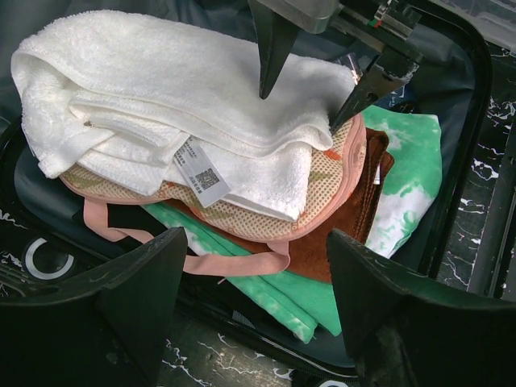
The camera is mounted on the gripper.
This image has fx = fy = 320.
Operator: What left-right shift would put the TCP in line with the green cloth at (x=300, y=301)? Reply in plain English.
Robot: That's 3.8 cm to the right.
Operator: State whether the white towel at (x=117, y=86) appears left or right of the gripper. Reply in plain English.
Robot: Left, I think.
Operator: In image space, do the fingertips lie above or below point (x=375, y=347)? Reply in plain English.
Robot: The fingertips appear above point (x=375, y=347) in the frame.
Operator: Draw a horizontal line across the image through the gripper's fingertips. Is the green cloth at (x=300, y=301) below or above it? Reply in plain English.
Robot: The green cloth at (x=300, y=301) appears below the gripper's fingertips in the image.
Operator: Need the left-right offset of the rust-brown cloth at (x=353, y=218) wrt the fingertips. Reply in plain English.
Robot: 9.1 cm to the right, more or less.
